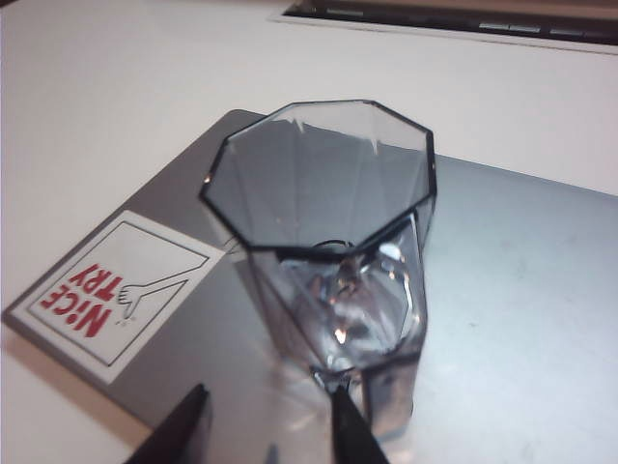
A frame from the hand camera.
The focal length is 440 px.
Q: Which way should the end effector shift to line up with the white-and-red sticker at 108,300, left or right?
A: left
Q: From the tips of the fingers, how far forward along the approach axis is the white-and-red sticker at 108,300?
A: about 5 in
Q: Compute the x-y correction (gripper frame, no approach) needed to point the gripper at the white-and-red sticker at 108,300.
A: left: 4 in / down: 3 in
